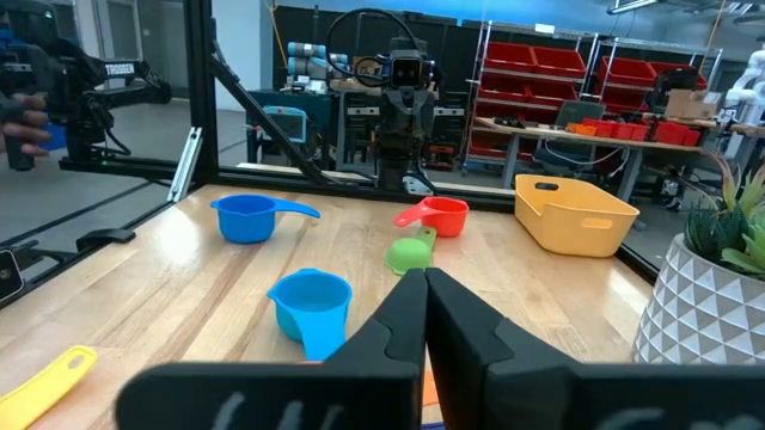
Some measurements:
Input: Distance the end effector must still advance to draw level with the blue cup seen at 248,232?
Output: 375mm
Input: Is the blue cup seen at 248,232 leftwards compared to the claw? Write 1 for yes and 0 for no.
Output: 1
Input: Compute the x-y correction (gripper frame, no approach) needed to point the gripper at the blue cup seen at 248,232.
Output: 191mm to the left / 141mm down
